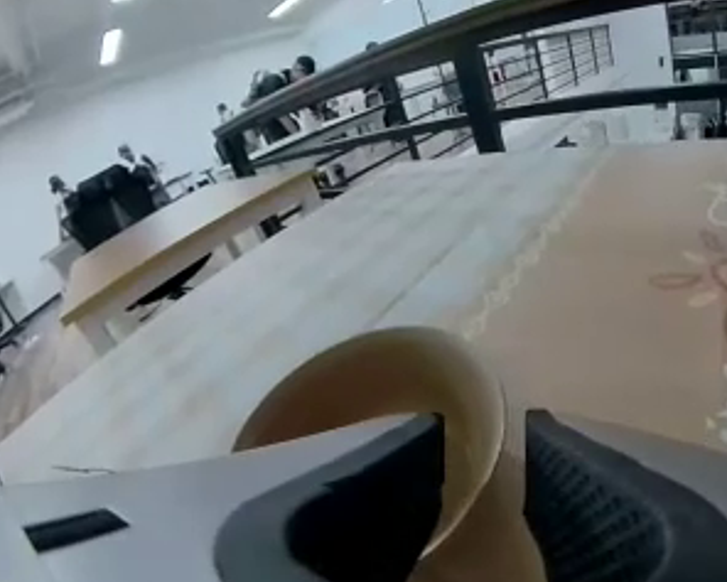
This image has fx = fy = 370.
<question>What is the depth value of pixel (539, 232)? In cm, please. Format: JSON</question>
<answer>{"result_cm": 29.7}</answer>
<question>I'm wondering how far pixel (182, 251) is from pixel (489, 263). In cm, please. Format: JSON</question>
<answer>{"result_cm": 88.2}</answer>
<question>In this image, which is closer: pixel (394, 453) or pixel (455, 273)? Format: JSON</question>
<answer>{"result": "pixel (394, 453)"}</answer>
<question>Pixel (394, 453) from pixel (455, 273), distance? In cm, please. Format: JSON</question>
<answer>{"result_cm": 22.9}</answer>
<question>Range to pixel (489, 263)? In cm, please. Format: JSON</question>
<answer>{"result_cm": 29.0}</answer>
<question>From the camera's point of view, is pixel (711, 153) or pixel (182, 251) farther away? Format: JSON</question>
<answer>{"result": "pixel (182, 251)"}</answer>
<question>Distance of pixel (578, 170) from camera < 20 centimetres? Format: JSON</question>
<answer>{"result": false}</answer>
<question>What's the 3D distance pixel (578, 170) to pixel (539, 232)? In cm, please. Format: JSON</question>
<answer>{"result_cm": 15.1}</answer>
